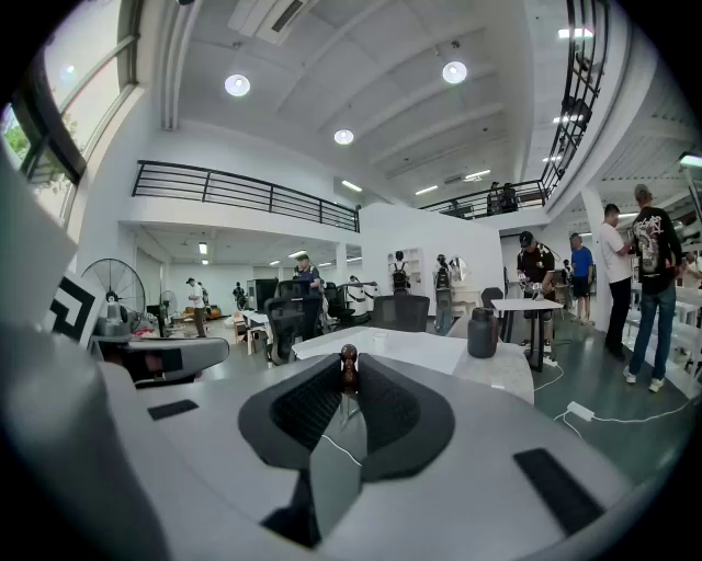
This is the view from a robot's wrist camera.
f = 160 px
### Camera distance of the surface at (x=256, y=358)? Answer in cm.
221.1 cm

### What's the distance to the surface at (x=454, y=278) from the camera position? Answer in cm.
347.0 cm

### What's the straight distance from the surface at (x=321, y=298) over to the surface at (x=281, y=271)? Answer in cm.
527.5 cm

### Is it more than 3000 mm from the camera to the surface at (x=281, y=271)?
Yes

